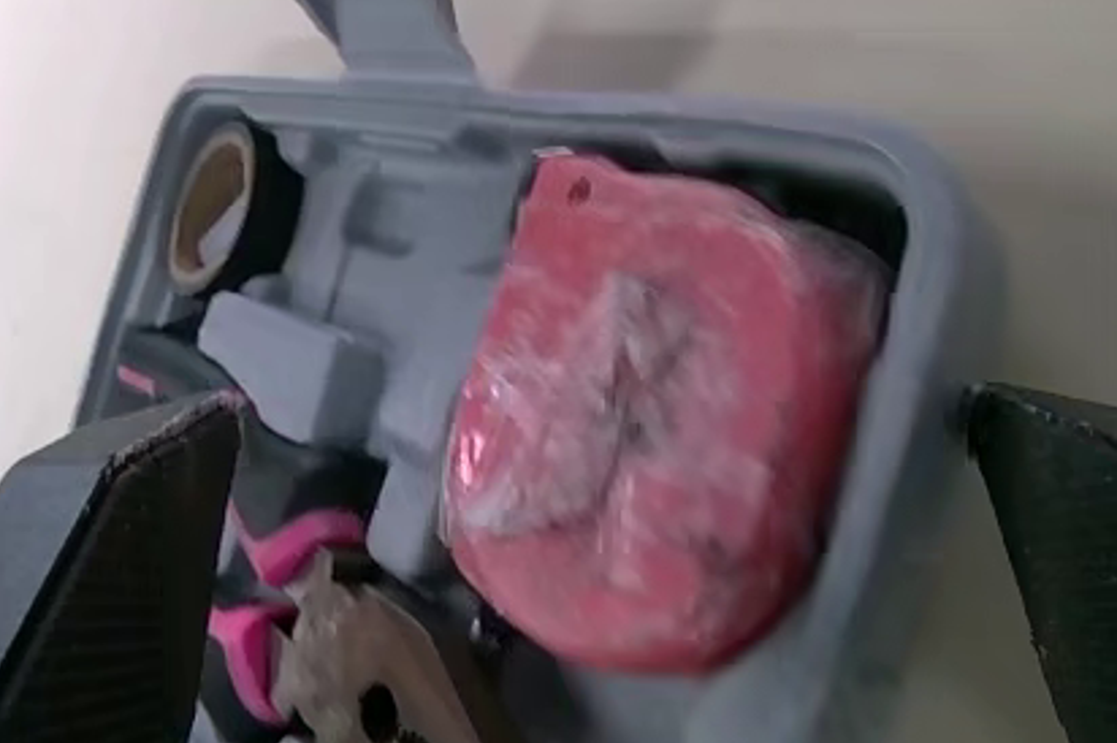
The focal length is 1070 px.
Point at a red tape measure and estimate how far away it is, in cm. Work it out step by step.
Position in the image: (660, 402)
Endpoints: (579, 666), (726, 189)
Apparent size = √((726 - 579)² + (666 - 189)²) = 499 px
Real size ≈ 5.3 cm
Distance = focal length × real size / apparent size = 1070 × 5.3 / 499 = 11.4 cm
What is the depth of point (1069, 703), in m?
0.084
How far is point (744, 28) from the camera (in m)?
0.151
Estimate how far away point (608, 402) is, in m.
0.116
